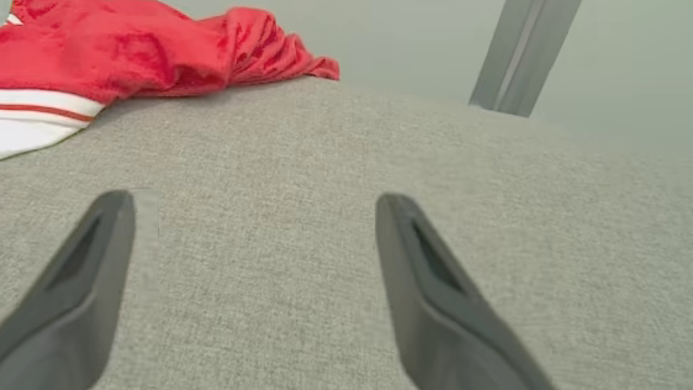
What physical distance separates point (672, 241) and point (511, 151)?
105 millimetres

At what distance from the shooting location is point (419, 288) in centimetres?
8.6

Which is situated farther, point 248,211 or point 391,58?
point 391,58

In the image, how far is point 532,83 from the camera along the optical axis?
79.5 cm

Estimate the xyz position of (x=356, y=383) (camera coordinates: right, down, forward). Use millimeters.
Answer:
(3, 71, 233)

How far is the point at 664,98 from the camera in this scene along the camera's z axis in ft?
2.607

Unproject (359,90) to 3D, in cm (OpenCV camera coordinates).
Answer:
(0.9, -8.2, 47.7)

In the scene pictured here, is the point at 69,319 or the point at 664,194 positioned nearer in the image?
the point at 69,319

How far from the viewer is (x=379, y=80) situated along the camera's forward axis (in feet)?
2.632

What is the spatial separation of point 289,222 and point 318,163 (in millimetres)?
61

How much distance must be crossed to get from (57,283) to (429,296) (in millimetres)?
52

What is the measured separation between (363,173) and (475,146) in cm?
10.1

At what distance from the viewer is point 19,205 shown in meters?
0.266

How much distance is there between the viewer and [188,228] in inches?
10.95

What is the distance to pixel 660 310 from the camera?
0.307 m

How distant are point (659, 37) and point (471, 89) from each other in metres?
0.209

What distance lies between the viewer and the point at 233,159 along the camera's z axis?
0.334 meters

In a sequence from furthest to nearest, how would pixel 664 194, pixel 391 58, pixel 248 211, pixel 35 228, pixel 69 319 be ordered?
1. pixel 391 58
2. pixel 664 194
3. pixel 248 211
4. pixel 35 228
5. pixel 69 319

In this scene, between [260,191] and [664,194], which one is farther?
[664,194]

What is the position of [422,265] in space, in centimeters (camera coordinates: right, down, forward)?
(1.1, 1.0, 9.0)

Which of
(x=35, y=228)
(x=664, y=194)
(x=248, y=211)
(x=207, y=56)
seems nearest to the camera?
(x=35, y=228)

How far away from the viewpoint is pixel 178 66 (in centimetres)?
36.1

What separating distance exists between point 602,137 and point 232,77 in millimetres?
281
